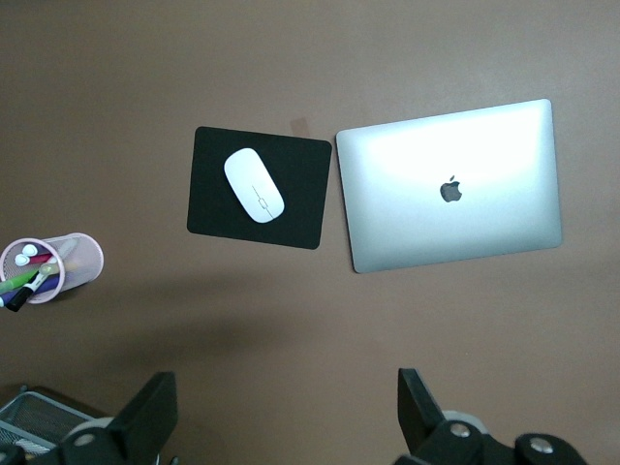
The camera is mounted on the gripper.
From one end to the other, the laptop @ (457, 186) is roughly 11.9 inches.
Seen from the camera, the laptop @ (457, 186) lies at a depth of 21.2 inches.
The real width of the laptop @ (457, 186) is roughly 8.2 inches.
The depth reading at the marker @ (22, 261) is 18.7 inches.
